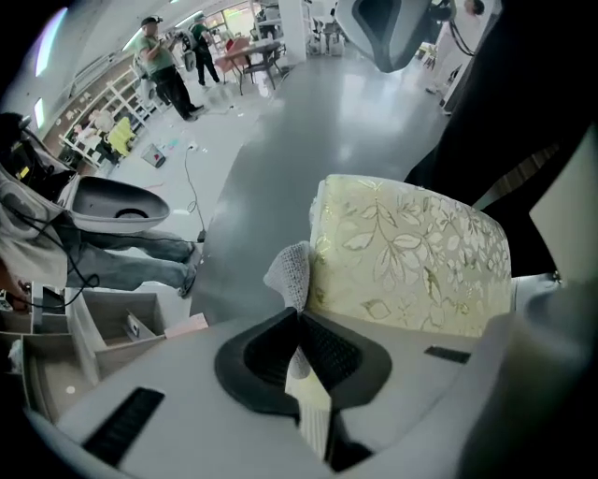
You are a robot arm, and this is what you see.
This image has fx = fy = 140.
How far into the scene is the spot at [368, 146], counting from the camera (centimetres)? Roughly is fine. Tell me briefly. The spot at [368, 146] sits about 64 centimeters away.
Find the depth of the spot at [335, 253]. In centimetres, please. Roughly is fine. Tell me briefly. 12 centimeters.
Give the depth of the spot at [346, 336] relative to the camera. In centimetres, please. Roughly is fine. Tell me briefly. Maybe 6 centimeters.
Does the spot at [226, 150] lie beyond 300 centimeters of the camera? no
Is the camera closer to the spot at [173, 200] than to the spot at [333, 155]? no
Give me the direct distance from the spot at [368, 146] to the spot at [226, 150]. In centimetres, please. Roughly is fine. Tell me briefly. They're about 124 centimeters apart.
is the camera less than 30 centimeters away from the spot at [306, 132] no
